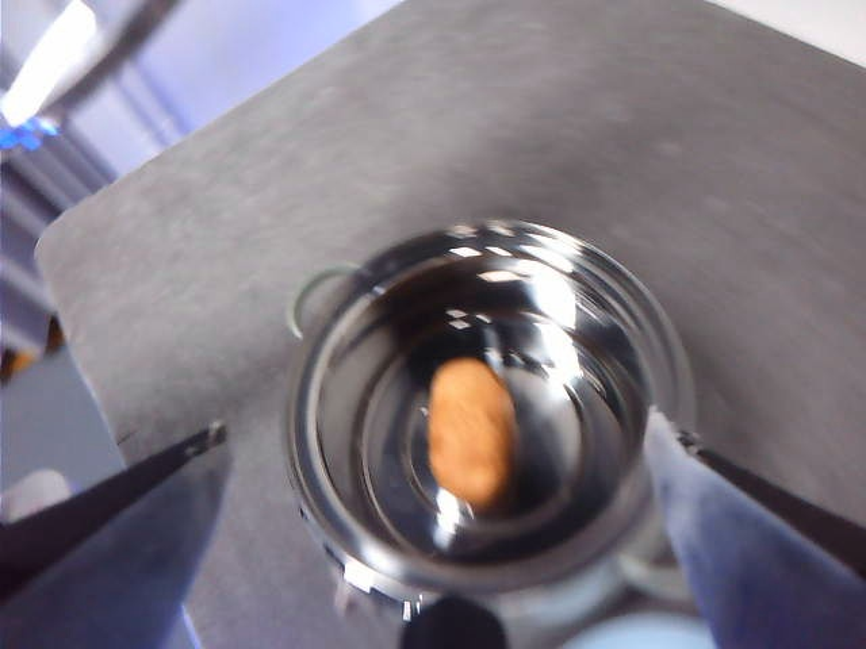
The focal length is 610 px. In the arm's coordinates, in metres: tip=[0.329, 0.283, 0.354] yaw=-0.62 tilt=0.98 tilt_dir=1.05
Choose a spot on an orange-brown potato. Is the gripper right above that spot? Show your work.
Orange-brown potato: at (470, 431)
Going straight down, the gripper lands at: (501, 613)
Offset right in the image ≈ -0.014 m
Offset up in the image ≈ 0.103 m
Image right, in the arm's axes = (cos(yaw), sin(yaw)) = (cos(-0.62), sin(-0.62)) = (0.814, -0.581)
Image up, in the arm's axes = (-sin(yaw), cos(yaw)) = (0.581, 0.814)
Move = offset right · image right + offset up · image up = -0.014 · (0.814, -0.581) + 0.103 · (0.581, 0.814) = (0.048, 0.092) m
New position = tip + move = (0.329, 0.283) + (0.048, 0.092) = (0.377, 0.375) m
Length of the move = √(0.048² + 0.092²) = 0.104 m
Lined up (within 0.02 m)? 0.104 ≥ 0.02, so no
